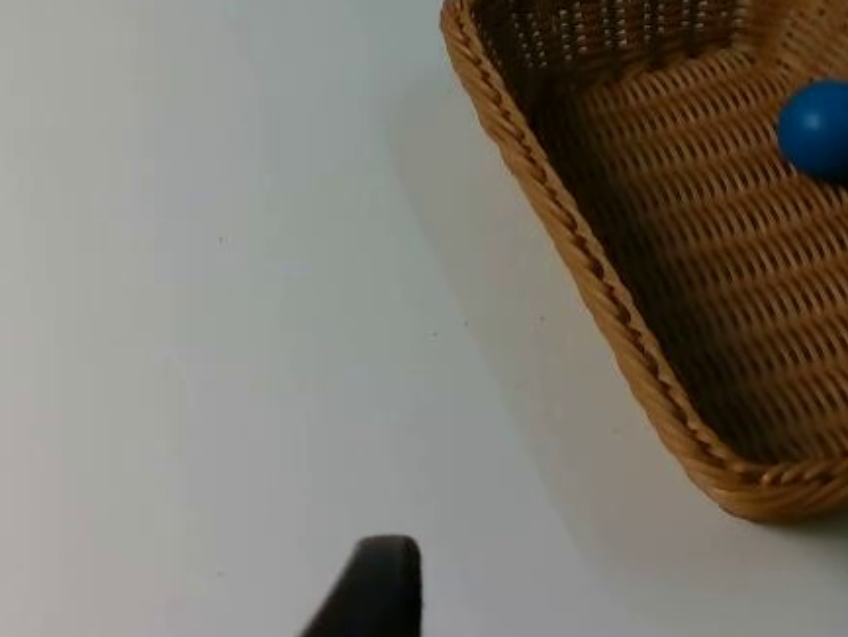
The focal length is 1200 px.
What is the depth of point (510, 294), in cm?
51.5
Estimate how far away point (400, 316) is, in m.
0.507
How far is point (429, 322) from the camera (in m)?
0.504
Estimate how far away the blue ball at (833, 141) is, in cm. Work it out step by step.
Actual size ≈ 4.4 cm
Edge pixels: (833, 81), (833, 181)
Size in pixels = 181 - 81 = 100 px
Distance = focal length · actual size / size in pixels = 1200 · 4.4 / 100 = 52.8 cm
